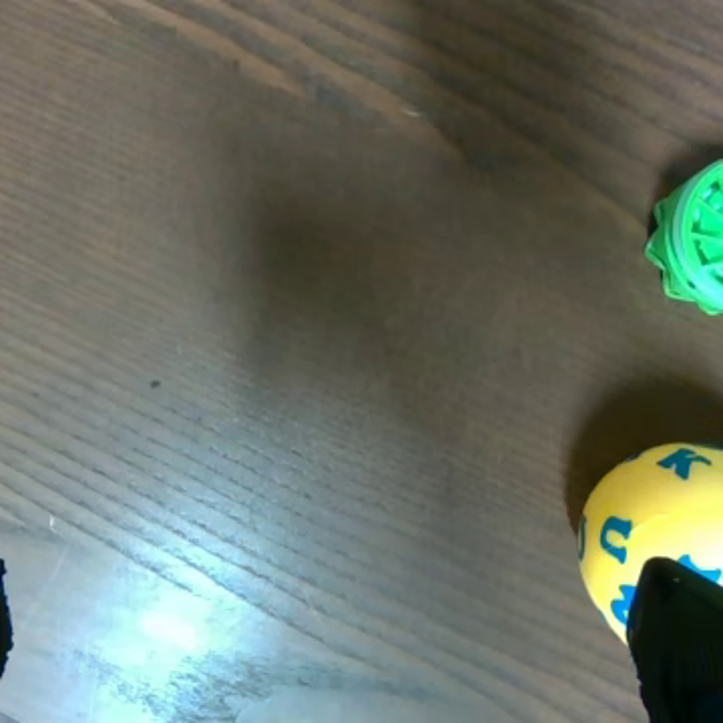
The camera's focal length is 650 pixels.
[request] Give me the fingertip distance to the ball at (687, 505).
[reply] About 5.3 in from the ball at (687, 505).
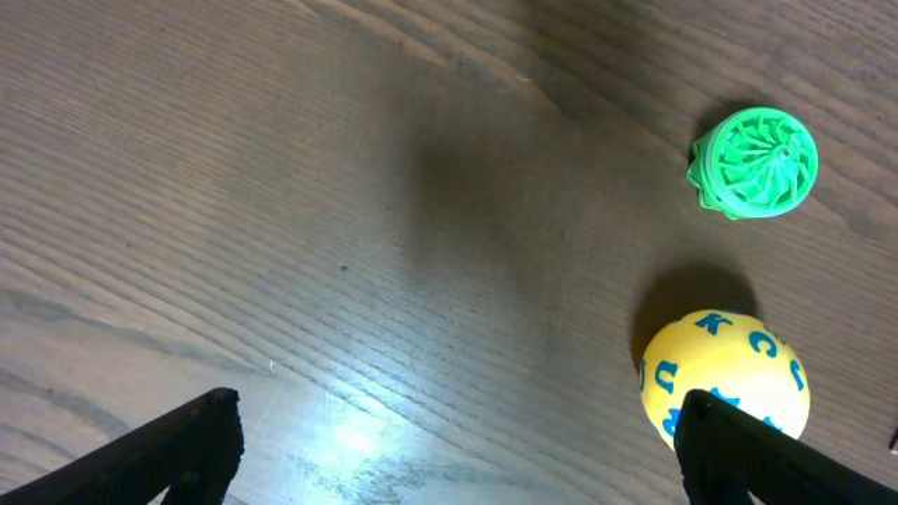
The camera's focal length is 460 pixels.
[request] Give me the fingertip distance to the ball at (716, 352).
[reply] About 5.3 in from the ball at (716, 352).
